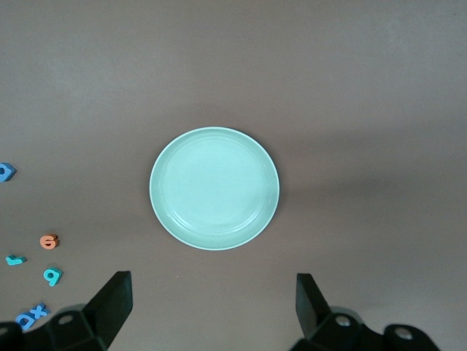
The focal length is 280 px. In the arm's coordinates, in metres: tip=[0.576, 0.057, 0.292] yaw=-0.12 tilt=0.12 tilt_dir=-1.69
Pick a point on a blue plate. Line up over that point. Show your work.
Blue plate: pixel (214, 180)
Spot straight below the gripper: (226, 171)
Offset right in the picture ≈ -0.019 m
Offset up in the picture ≈ -0.016 m
Picture right, in the arm's axes = (cos(yaw), sin(yaw)) = (cos(-0.12), sin(-0.12)) = (0.993, -0.120)
Picture up, in the arm's axes = (-sin(yaw), cos(yaw)) = (0.120, 0.993)
Move = offset right · picture right + offset up · picture up = -0.019 · (0.993, -0.120) + (-0.016) · (0.120, 0.993) = (-0.021, -0.014) m
Goal = tip + move = (0.576, 0.057) + (-0.021, -0.014) = (0.555, 0.043) m
Distance to move = √((-0.021)² + (-0.014)²) = 0.025 m
Lined up to begin with (within 0.02 m)? 0.025 ≥ 0.02, so no
